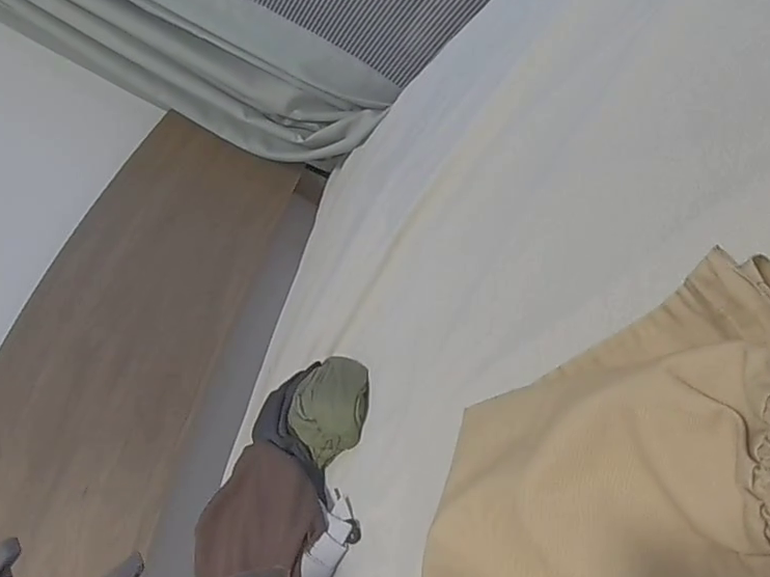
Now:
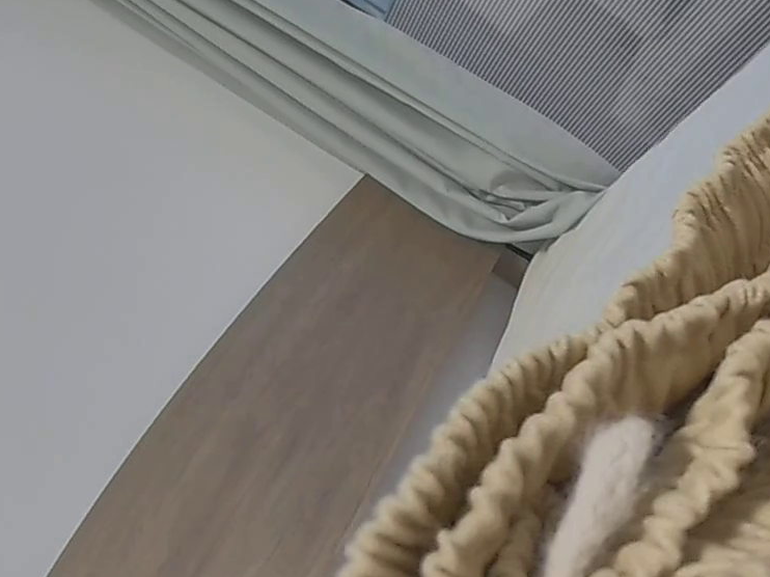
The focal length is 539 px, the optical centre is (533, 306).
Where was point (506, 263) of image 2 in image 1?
[306, 181]
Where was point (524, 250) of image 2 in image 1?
[320, 168]
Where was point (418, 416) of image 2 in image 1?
[237, 322]
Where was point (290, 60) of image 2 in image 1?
[95, 5]
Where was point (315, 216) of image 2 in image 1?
[126, 152]
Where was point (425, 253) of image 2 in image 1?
[231, 177]
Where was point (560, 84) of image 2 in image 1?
[347, 14]
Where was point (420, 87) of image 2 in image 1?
[218, 23]
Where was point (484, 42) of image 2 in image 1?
out of view
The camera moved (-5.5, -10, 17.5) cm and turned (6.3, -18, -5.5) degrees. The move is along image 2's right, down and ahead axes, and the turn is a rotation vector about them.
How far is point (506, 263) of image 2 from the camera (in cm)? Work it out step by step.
Match in image 1: (306, 181)
Lens distortion: too large to triangulate
Estimated depth ≈ 132.8 cm
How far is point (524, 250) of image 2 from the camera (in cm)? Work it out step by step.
Match in image 1: (320, 168)
Lens distortion: too large to triangulate
Estimated depth ≈ 135.3 cm
